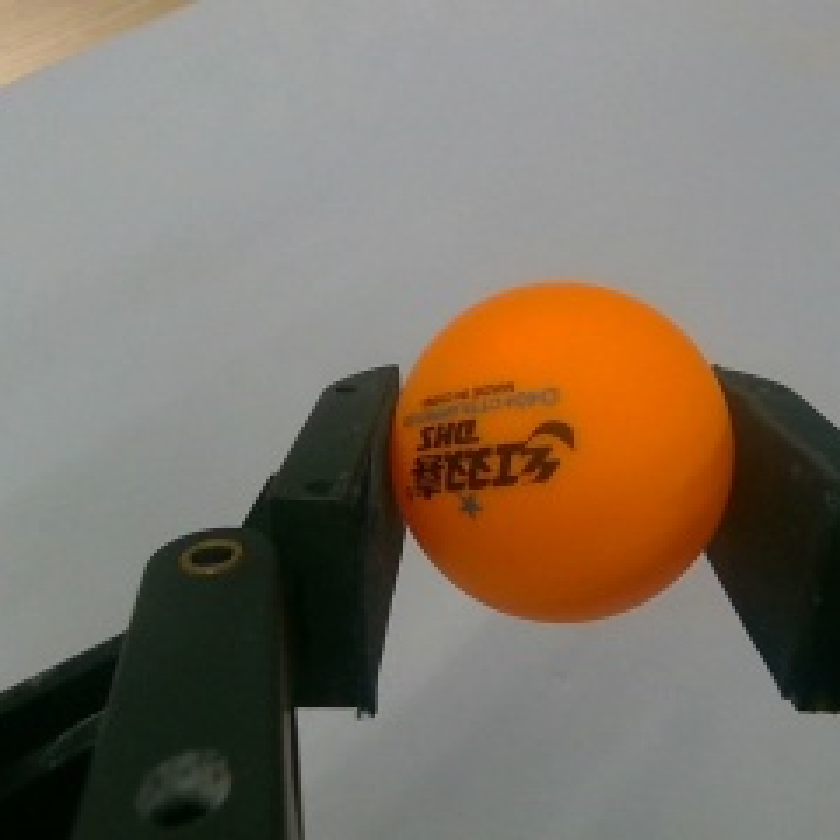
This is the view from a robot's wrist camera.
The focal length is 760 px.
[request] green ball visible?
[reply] no
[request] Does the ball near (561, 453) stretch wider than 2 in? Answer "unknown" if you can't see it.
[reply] no
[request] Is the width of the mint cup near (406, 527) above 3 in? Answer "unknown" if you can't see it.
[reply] unknown
